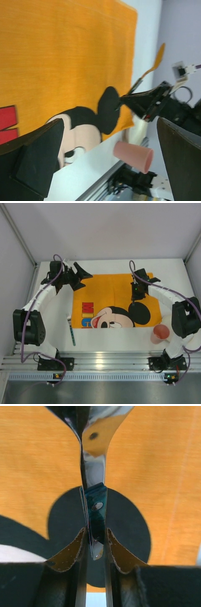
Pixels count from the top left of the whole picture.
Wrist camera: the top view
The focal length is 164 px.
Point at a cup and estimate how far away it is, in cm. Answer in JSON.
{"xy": [133, 156], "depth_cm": 56.2}
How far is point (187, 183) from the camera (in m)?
0.091
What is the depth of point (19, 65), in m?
0.260
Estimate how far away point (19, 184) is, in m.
0.079
